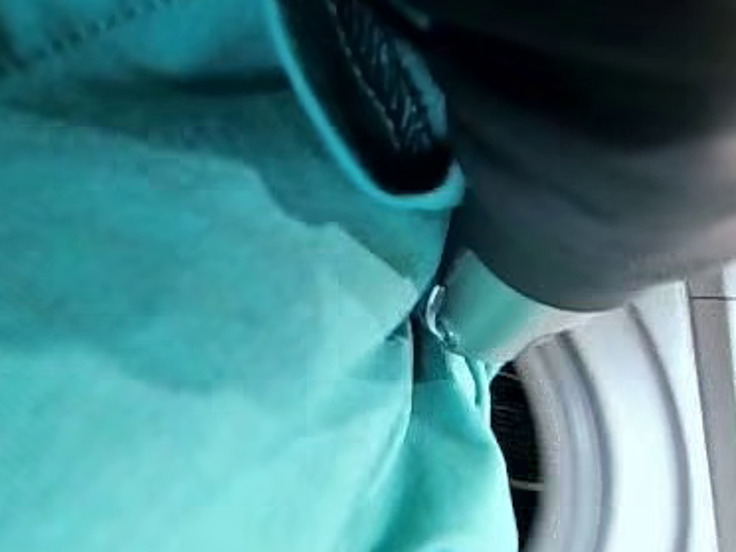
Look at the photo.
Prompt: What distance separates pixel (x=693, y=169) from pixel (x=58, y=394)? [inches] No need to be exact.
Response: Approximately 3 inches.

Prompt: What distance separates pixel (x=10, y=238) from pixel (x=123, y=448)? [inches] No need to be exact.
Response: Approximately 1 inch.

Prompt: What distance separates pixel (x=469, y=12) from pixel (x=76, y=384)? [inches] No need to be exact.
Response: Approximately 2 inches.

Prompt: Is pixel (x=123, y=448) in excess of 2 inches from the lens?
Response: yep

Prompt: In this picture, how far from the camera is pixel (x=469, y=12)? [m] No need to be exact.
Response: About 0.07 metres.

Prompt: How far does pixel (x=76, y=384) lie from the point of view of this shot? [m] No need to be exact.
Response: Looks like 0.07 metres.

